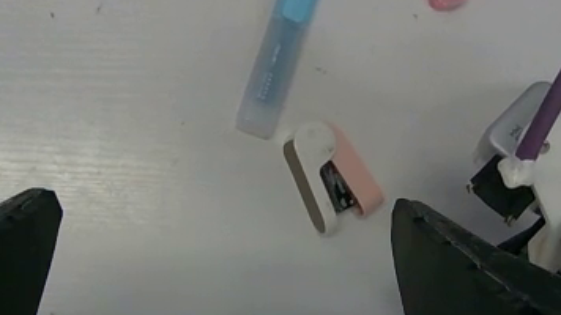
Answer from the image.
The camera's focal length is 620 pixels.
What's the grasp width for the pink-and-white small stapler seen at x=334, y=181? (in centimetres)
About 4.0 cm

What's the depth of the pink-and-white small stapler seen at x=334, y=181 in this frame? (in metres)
About 0.363 m

